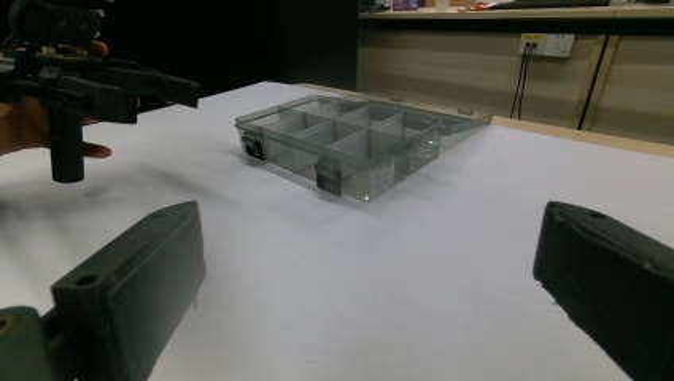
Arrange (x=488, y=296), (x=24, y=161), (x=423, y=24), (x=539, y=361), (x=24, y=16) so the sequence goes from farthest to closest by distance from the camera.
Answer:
(x=423, y=24)
(x=24, y=161)
(x=24, y=16)
(x=488, y=296)
(x=539, y=361)

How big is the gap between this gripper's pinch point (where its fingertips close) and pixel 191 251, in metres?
0.05

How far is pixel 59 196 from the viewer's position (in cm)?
34.1

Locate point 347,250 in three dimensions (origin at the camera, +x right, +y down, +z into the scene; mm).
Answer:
(8, 42, 246)

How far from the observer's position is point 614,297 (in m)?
0.06

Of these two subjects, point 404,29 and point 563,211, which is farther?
point 404,29

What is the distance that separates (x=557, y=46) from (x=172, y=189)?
141.2 centimetres

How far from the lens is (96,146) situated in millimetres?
332

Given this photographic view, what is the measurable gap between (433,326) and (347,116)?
259mm

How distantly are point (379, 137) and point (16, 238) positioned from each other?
1.053ft

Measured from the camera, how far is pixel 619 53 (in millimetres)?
1151

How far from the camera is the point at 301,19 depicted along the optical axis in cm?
100.7

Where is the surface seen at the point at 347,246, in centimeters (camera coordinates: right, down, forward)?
(0.8, 4.0, 24.9)

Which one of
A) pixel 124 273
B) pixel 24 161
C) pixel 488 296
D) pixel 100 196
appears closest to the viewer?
pixel 124 273

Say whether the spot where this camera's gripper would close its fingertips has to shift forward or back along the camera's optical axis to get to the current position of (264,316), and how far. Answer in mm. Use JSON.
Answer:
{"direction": "forward", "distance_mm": 87}

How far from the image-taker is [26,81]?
225mm

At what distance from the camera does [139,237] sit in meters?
0.07

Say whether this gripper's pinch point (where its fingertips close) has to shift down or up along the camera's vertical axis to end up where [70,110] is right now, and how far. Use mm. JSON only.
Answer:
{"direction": "up", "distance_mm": 62}

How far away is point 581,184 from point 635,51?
1211mm

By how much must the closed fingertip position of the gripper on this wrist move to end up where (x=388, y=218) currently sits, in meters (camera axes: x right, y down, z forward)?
(0.033, 0.013, 0.164)

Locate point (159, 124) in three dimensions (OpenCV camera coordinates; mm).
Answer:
(-265, -101, 518)

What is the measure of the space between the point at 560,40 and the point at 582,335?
138.9cm

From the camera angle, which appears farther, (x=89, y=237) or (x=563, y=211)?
(x=89, y=237)

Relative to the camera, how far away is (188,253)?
0.08 m

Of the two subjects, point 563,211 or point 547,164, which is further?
point 547,164

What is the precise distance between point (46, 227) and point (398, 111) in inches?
13.88

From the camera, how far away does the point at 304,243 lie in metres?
0.25
